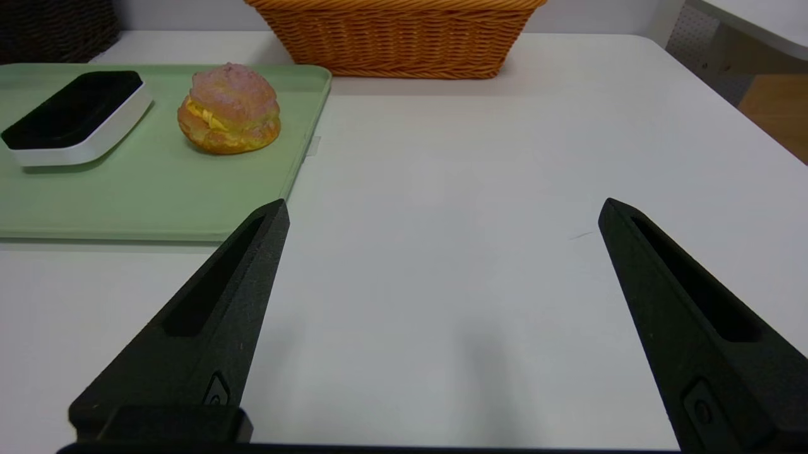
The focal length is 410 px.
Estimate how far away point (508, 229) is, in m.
0.273
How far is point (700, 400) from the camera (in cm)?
7.4
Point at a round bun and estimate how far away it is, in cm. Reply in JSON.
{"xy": [228, 112], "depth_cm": 31.4}
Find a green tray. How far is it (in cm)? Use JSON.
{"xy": [161, 191], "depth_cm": 30.1}
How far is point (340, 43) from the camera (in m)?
0.422
